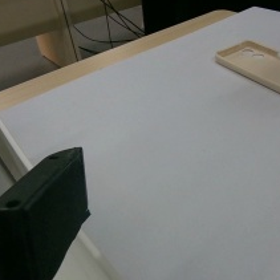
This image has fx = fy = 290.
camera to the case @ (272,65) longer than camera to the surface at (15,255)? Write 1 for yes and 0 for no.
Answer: 1
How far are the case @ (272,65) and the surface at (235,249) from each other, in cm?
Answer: ~30.0 centimeters
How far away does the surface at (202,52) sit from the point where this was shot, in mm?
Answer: ~461 millimeters
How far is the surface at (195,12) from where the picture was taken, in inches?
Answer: ~57.0 inches
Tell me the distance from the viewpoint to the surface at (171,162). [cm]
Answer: ~27.3 centimeters
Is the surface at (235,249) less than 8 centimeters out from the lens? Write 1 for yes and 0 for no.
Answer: 0
